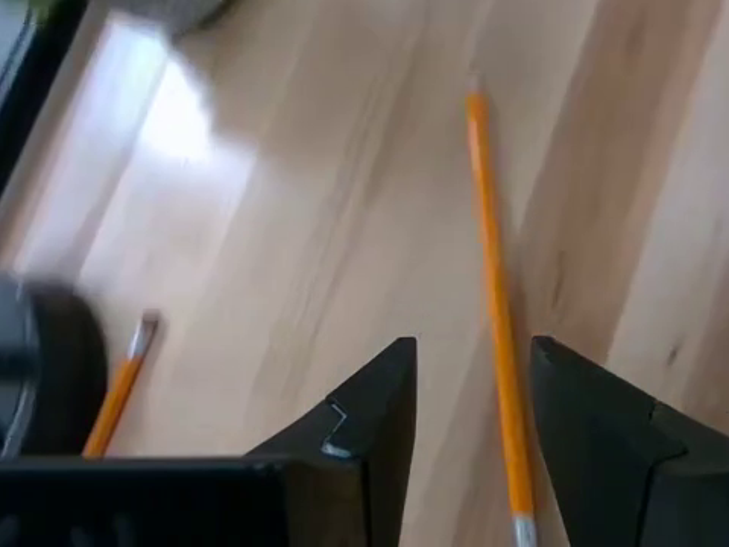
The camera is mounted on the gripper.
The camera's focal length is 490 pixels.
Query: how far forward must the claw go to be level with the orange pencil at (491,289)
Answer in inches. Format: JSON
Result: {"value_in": 2.9}
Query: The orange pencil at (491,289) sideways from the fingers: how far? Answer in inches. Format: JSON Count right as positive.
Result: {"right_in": 0.4}
